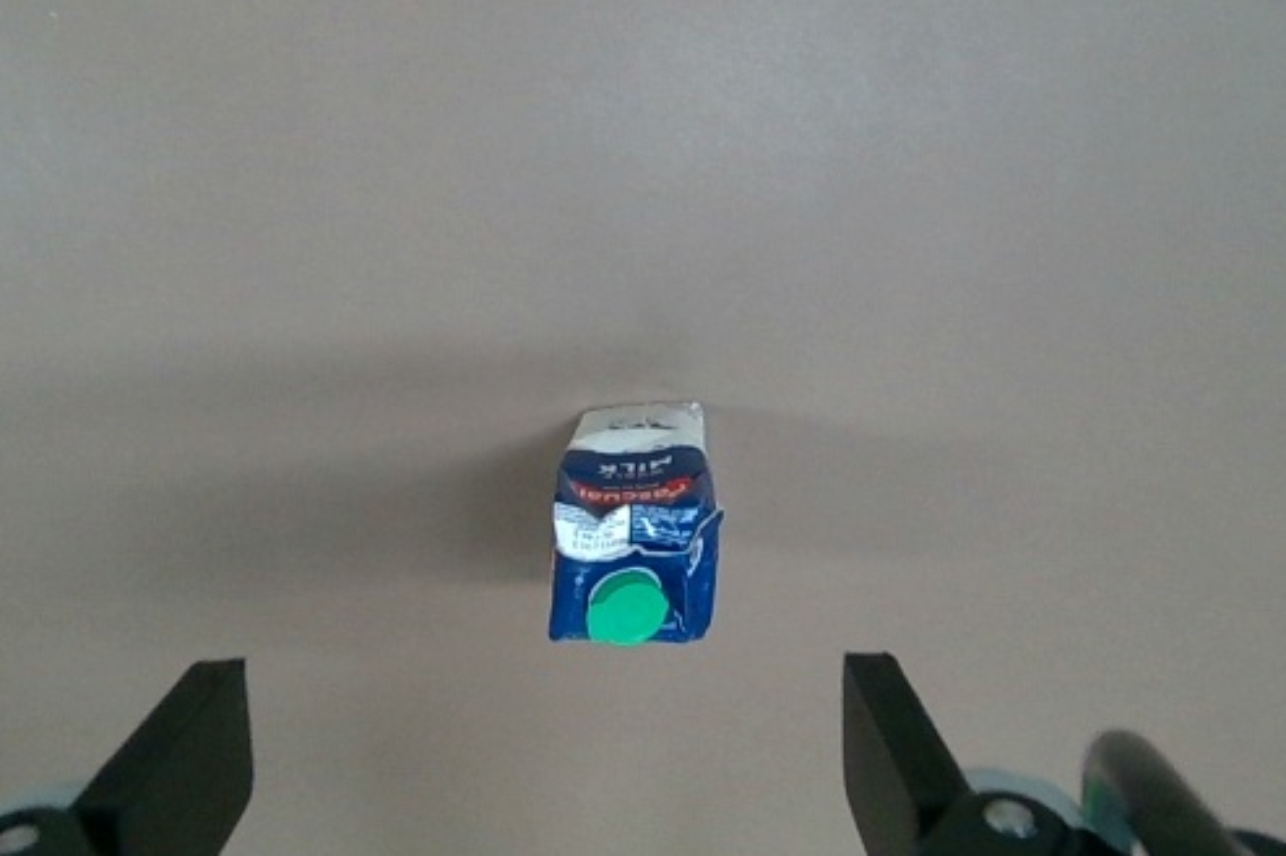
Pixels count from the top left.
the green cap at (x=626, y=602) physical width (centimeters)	3.3
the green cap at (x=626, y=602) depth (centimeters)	41.7
